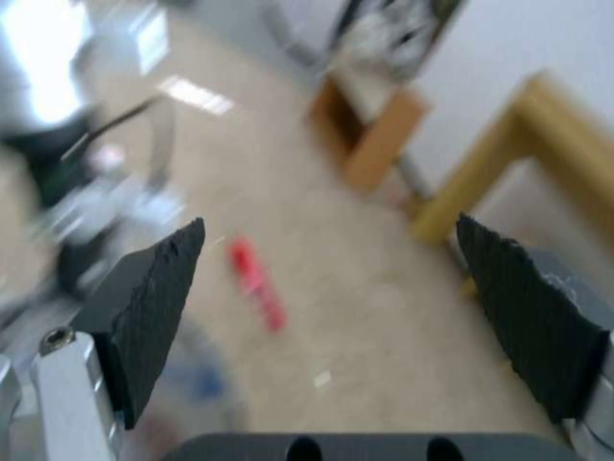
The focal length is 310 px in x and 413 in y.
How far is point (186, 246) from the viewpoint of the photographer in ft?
0.35
